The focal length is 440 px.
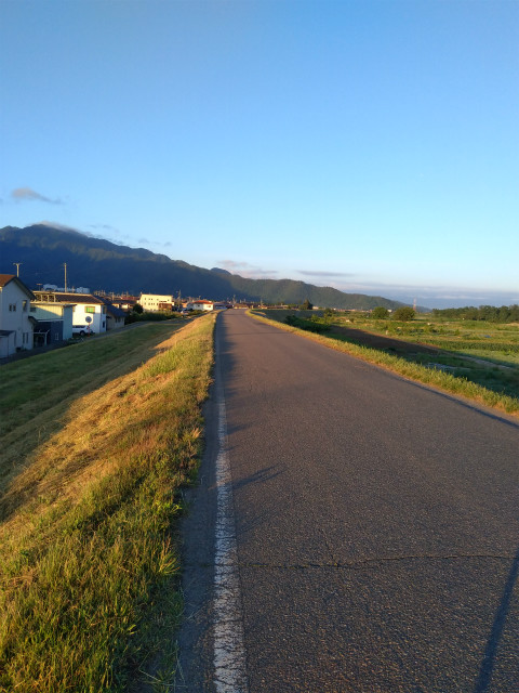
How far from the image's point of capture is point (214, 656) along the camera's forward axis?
237 centimetres

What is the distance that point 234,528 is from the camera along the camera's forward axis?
3.77m

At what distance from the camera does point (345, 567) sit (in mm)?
3184

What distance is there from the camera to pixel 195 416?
24.0 ft

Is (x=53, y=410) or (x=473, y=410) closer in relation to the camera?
(x=473, y=410)

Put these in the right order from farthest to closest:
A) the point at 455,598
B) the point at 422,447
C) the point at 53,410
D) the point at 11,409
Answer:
1. the point at 11,409
2. the point at 53,410
3. the point at 422,447
4. the point at 455,598

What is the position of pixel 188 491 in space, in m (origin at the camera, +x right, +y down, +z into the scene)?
(-0.72, 1.48, 4.52)

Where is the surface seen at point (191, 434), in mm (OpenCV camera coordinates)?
(-942, 1229, 6160)

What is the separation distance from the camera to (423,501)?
430cm

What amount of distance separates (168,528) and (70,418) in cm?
837

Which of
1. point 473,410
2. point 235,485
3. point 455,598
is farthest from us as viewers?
point 473,410

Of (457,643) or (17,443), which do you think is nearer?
(457,643)

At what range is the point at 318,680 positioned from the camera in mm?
2221

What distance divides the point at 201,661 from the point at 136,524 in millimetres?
1413

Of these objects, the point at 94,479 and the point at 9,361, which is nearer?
the point at 94,479

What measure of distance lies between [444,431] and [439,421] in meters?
0.64

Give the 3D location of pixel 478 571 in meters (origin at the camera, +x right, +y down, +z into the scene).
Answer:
(1.58, 1.62, 3.18)

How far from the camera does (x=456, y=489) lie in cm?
461

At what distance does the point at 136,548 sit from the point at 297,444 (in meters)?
3.28

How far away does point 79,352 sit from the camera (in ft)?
101

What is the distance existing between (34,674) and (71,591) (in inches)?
24.3

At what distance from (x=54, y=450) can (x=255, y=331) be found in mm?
24941

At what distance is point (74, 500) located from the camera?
4492 millimetres
